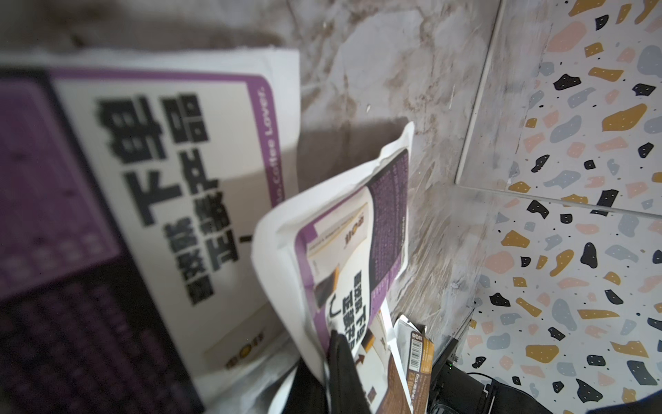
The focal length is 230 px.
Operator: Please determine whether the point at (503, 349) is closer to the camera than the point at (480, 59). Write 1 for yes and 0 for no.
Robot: 0
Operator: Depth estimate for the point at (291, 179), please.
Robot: 80 millimeters
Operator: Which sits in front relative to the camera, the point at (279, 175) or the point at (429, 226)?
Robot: the point at (279, 175)
